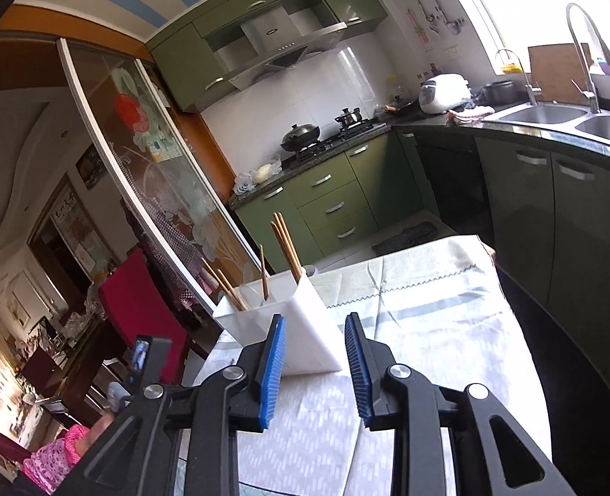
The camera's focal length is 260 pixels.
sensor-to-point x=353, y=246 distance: 2.0 metres
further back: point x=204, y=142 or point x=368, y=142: point x=204, y=142
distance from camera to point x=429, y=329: 0.3 metres
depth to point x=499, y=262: 1.1 metres
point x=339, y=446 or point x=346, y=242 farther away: point x=346, y=242
